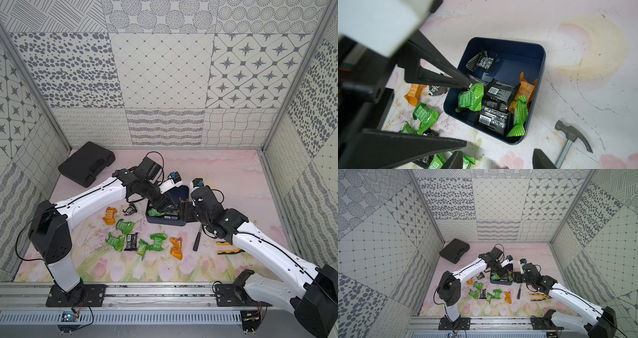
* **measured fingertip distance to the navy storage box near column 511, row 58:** 9.8 in
